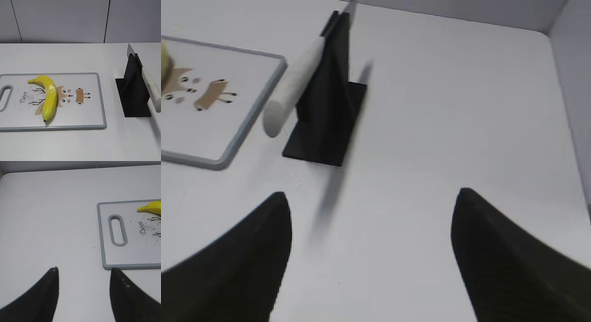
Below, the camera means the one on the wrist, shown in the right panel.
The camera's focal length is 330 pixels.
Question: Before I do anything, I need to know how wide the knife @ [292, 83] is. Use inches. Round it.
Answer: I'd say 1in.

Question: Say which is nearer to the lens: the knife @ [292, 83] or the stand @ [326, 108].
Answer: The knife, I think.

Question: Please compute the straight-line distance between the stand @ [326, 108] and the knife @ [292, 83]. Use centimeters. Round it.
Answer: My estimate is 11cm.

